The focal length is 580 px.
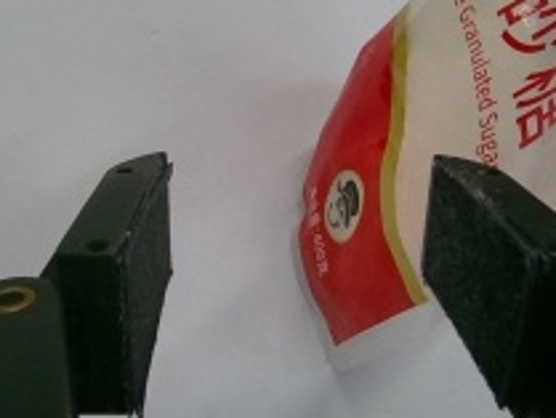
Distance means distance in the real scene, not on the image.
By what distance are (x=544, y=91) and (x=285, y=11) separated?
15.5cm

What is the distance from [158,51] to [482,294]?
0.595 ft

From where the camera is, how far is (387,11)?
0.29m

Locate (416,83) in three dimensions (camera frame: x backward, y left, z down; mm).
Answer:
(-170, -40, -36)

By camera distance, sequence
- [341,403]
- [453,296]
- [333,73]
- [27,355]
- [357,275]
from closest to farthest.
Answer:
[27,355], [453,296], [357,275], [341,403], [333,73]

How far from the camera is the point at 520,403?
8.2 centimetres

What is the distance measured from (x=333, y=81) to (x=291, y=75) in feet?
0.07

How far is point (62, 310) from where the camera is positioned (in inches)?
2.79

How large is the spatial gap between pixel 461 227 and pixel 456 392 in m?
0.14

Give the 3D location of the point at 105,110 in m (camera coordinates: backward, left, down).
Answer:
(-0.212, 0.065, -0.037)

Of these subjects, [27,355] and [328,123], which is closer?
[27,355]

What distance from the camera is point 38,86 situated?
206 mm

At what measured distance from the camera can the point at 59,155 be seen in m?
0.20

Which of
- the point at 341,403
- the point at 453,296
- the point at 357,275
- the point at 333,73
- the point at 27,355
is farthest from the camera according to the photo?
the point at 333,73

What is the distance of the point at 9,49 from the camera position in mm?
207

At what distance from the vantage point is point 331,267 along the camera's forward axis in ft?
0.62

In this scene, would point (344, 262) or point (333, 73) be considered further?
point (333, 73)

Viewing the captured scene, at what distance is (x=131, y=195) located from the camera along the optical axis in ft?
0.30

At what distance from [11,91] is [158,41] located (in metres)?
0.06

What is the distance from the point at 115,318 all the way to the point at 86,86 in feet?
0.52

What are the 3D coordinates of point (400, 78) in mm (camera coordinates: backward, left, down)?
(-174, -36, -39)

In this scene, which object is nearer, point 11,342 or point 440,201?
point 11,342

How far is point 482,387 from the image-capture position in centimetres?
22.0
